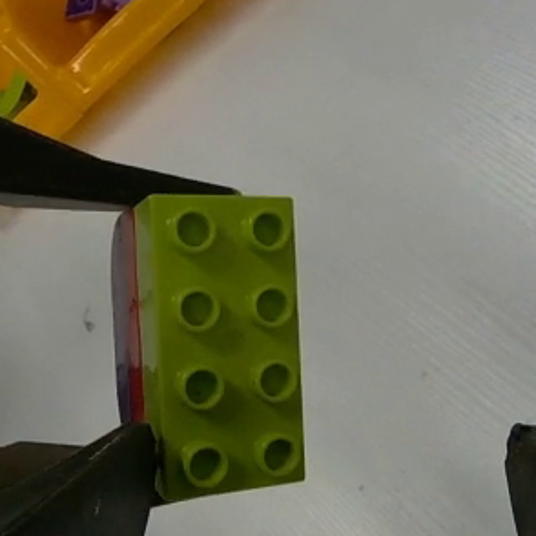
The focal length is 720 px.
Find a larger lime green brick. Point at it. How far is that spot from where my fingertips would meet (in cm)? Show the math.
Where the fingertips would meet: at (327, 439), depth: about 14.9 cm
Larger lime green brick: at (214, 254), depth: about 14.9 cm
Forward = object depth - fingertip depth = 14.9 - 14.9 = 0.0 cm
Right of the fingertips: about -2.3 cm
Down from the fingertips: about -3.8 cm
Total distance = sqrt(forward^2 + right^2 + down^2) = sqrt(0.0^2 + (-2.3)^2 + (-3.8)^2) = 4.4 cm
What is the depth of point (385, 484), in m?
0.372
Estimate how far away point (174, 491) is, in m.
0.148
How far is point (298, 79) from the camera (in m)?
0.435
